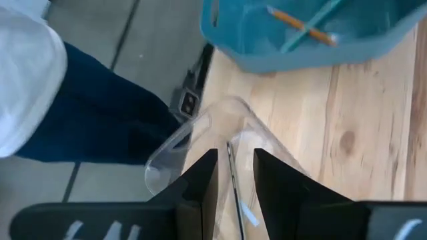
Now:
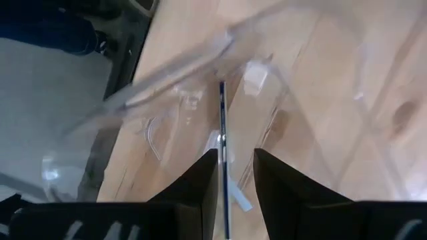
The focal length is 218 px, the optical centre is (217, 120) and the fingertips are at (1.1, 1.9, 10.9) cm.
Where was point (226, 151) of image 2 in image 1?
[236, 180]
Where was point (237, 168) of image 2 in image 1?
[245, 192]
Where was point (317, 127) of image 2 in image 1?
[293, 152]
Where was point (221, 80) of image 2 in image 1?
[227, 141]
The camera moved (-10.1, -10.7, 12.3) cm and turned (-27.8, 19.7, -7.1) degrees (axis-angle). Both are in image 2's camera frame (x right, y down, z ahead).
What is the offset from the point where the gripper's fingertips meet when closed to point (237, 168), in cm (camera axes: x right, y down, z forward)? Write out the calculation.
Same point in image 1: (245, 192)
Lens distortion: small
Corrected for the turn = (245, 192) rotated by (27.8, -19.7, 7.1) degrees = (166, 81)
Shift in y = 81 - 168 = -87 px
Pixels from centre = 81 - 120 = -39 px
Depth = (focal length · move down - pixels from centre · move ahead) / shift = (218 · (-10.7) - (-39) · 12.3) / (-87) = (-2332.6 - (-479.7)) / (-87) = -1852.9 / (-87) = 21.3 cm
Right of the camera = (x - centre x) · depth / focal length = (237 - 217) · 21.3 / 218 = 2.0 cm
Down from the camera = (y - centre y) · depth / focal length = (168 - 120) · 21.3 / 218 = 4.7 cm
Offset = (right, down, depth) - fingertips = (2.0, 4.7, 21.3) - (1.1, 1.9, 10.9) = (0.9, 2.8, 10.4) cm
Between the fingers? no
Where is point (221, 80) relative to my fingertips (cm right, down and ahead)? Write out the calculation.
Same point in image 1: (227, 141)
Lens distortion: small
Corrected for the turn = (227, 141) rotated by (27.8, -19.7, 7.1) degrees = (151, 24)
Shift in x = 151 - 221 = -70 px
Pixels from centre = 151 - 217 = -66 px
Depth = (focal length · move right - pixels from centre · move ahead) / shift = (218 · (-10.1) - (-66) · 12.3) / (-70) = (-2201.8 - (-811.8)) / (-70) = -1390 / (-70) = 19.9 cm
Right of the camera = (x - centre x) · depth / focal length = (221 - 217) · 19.9 / 218 = 0.4 cm
Down from the camera = (y - centre y) · depth / focal length = (80 - 120) · 19.9 / 218 = -3.7 cm
Offset = (right, down, depth) - fingertips = (0.4, -3.7, 19.9) - (1.1, 1.9, 10.9) = (-0.7, -5.6, 9.0) cm
Between the fingers? no
